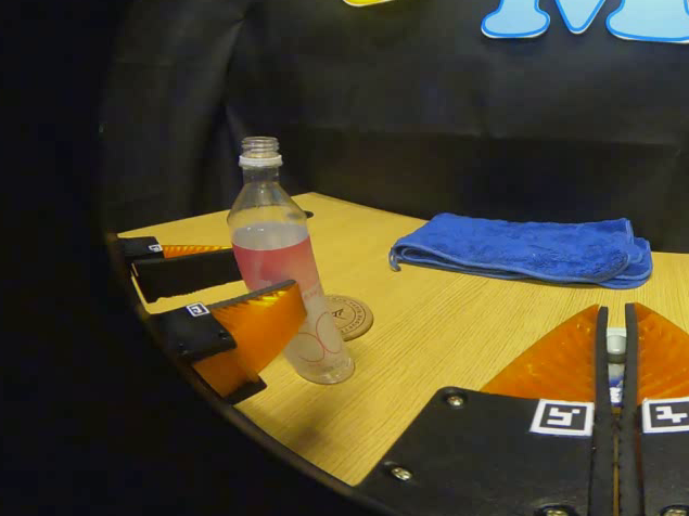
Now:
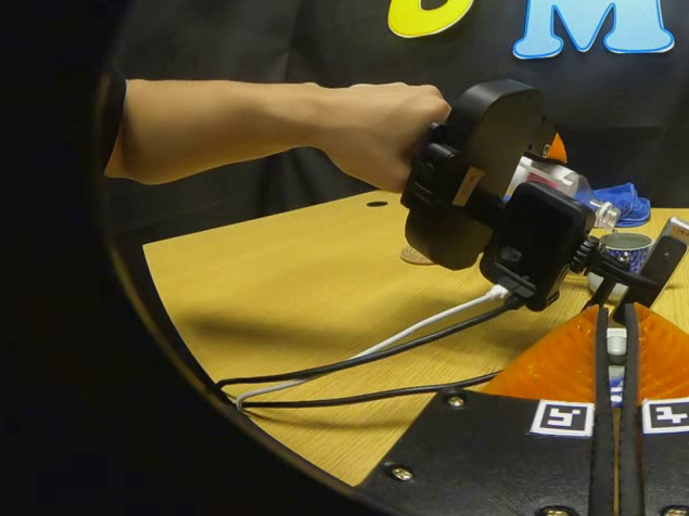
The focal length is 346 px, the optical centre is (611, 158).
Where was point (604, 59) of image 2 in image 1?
[605, 46]
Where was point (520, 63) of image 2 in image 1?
[489, 43]
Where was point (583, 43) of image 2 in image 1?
[577, 22]
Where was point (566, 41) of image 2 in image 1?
[555, 18]
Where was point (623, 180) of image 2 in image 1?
[615, 214]
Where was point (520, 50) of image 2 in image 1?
[490, 26]
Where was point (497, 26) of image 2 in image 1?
out of view
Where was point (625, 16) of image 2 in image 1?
out of view
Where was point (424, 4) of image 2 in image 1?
out of view
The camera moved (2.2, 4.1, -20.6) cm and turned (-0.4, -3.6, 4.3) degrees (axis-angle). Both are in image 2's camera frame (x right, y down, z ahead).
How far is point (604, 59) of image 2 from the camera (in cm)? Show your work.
Same point in image 1: (605, 46)
Lens distortion: too large to triangulate
Depth ≈ 71.3 cm
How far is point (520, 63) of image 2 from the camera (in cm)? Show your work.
Same point in image 1: (489, 43)
Lens distortion: too large to triangulate
Depth ≈ 72.2 cm
